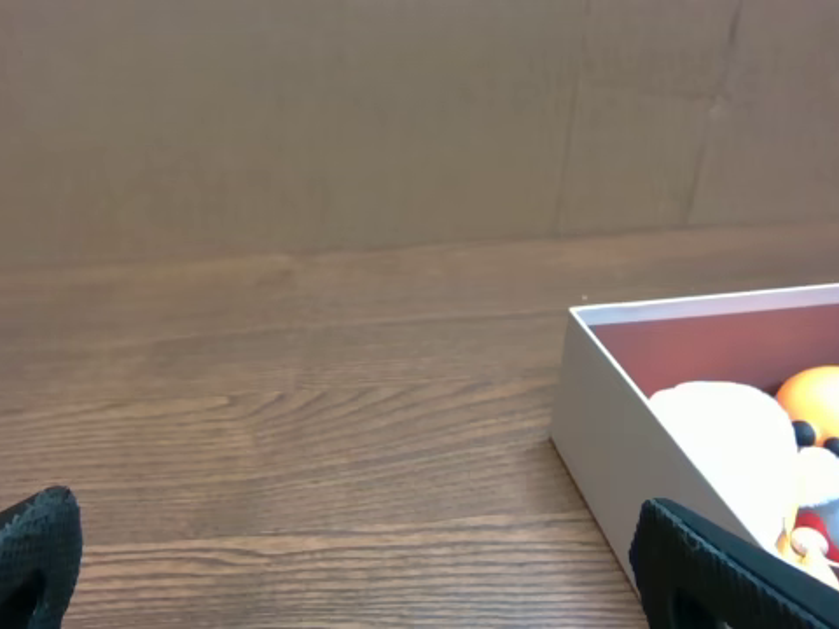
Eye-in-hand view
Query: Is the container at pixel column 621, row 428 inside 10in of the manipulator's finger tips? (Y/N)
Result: Y
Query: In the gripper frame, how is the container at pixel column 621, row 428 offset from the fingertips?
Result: 4.8in to the right, 3.5in down, 5.6in forward
